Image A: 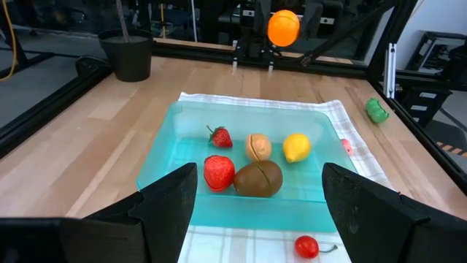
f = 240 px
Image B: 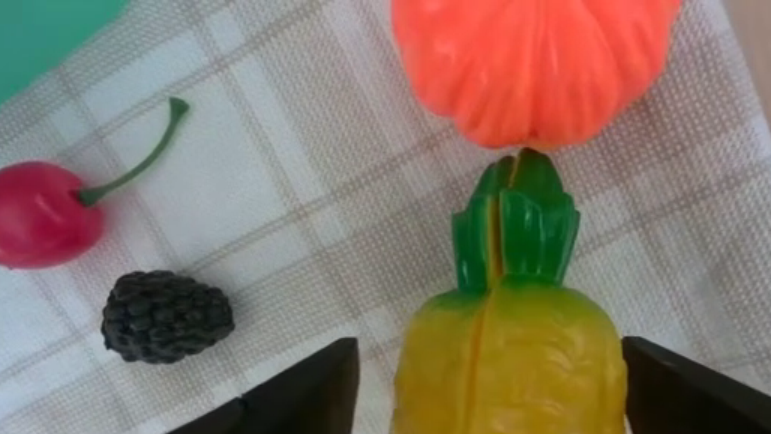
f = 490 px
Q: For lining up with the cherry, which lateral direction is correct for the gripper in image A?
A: Right.
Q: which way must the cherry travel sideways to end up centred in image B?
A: Right.
